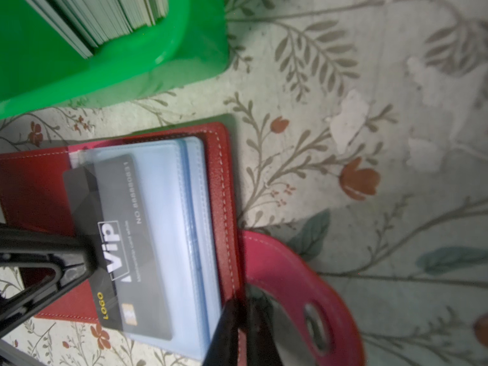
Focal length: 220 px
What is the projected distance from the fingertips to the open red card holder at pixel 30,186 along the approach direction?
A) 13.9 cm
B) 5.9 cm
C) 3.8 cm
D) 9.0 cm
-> B) 5.9 cm
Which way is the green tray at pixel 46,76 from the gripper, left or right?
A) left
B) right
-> A) left
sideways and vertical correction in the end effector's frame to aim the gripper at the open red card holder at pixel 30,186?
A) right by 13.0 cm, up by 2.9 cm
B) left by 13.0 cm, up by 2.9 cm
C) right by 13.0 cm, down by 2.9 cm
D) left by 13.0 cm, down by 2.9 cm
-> B) left by 13.0 cm, up by 2.9 cm
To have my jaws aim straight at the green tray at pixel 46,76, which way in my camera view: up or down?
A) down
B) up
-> B) up
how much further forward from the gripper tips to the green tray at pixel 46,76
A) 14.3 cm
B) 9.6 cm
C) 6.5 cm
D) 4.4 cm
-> D) 4.4 cm
